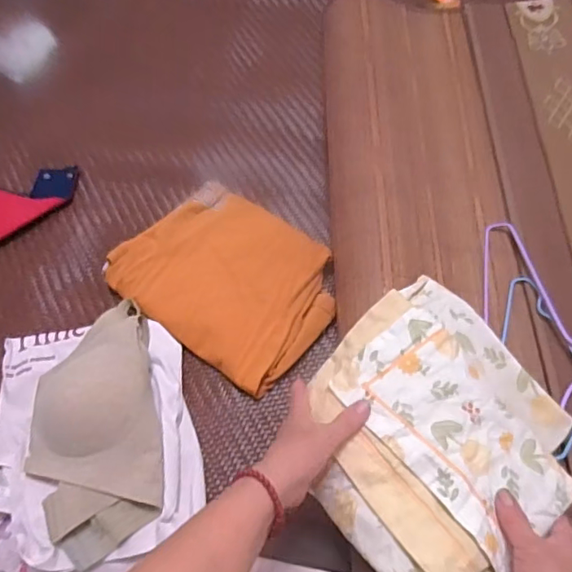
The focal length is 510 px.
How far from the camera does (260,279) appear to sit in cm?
69.2

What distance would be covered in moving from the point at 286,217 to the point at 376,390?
0.348 m

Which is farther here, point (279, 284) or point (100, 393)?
point (279, 284)

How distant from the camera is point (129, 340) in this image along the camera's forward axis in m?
0.641

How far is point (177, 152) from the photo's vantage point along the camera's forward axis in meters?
0.852

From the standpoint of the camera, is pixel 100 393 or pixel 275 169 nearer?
pixel 100 393

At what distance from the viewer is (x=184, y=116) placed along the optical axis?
885 millimetres

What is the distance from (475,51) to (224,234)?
50.8 cm

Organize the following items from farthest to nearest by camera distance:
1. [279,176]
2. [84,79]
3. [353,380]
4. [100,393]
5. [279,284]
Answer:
[84,79] → [279,176] → [279,284] → [100,393] → [353,380]

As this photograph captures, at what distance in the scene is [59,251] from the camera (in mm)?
783

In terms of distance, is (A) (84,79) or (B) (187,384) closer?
(B) (187,384)

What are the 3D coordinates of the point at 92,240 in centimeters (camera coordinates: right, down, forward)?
(-28.7, -6.8, 79.1)

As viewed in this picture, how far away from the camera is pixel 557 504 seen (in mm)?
490

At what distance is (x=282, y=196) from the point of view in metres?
0.790

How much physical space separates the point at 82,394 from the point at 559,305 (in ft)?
1.951

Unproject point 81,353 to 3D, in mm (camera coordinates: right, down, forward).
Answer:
(-244, 80, 638)

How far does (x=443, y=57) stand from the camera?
2.738 ft

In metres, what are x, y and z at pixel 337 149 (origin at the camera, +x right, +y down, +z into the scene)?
(0.074, -0.194, 0.725)

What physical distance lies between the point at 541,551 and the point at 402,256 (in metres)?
0.342

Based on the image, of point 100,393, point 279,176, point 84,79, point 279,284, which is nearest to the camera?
point 100,393

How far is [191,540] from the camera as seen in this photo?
36.5 centimetres

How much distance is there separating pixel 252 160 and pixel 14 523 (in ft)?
1.907

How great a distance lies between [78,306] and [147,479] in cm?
27.3
